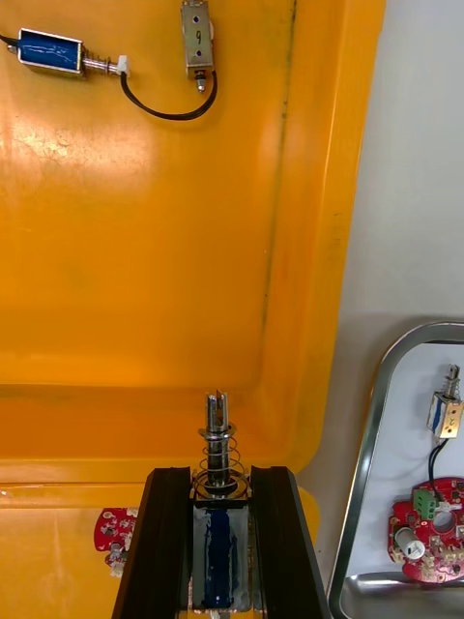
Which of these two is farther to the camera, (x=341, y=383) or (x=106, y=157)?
(x=341, y=383)

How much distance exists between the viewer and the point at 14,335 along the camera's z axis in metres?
0.235

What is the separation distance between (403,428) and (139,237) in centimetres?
23.1

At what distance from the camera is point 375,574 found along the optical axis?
314 millimetres

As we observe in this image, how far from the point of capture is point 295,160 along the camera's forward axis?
0.200 meters

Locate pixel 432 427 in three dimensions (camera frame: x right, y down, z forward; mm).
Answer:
(151, 92, 270)

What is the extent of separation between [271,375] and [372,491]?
0.144 metres

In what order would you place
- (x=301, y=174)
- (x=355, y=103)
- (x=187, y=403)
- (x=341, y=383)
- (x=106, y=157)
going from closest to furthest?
1. (x=355, y=103)
2. (x=301, y=174)
3. (x=106, y=157)
4. (x=187, y=403)
5. (x=341, y=383)

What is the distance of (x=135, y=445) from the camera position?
20.3 cm

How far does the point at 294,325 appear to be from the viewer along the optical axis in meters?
0.191

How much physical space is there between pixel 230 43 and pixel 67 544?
0.351m

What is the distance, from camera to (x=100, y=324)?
0.239 m

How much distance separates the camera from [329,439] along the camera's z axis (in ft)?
0.910

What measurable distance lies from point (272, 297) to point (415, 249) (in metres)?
0.099

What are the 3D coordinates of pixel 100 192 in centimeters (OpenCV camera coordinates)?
(-7.1, -6.2, 21.7)

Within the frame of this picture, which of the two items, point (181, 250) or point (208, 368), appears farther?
point (208, 368)

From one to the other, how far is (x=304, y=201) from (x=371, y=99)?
3.56 inches

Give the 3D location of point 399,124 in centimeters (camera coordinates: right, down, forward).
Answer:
(10.5, -10.4, 22.3)

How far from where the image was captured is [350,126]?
157mm

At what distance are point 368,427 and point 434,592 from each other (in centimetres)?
19.3

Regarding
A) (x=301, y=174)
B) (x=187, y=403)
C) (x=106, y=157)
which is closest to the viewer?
(x=301, y=174)

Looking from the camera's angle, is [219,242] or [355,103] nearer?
[355,103]

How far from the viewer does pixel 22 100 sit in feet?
0.660
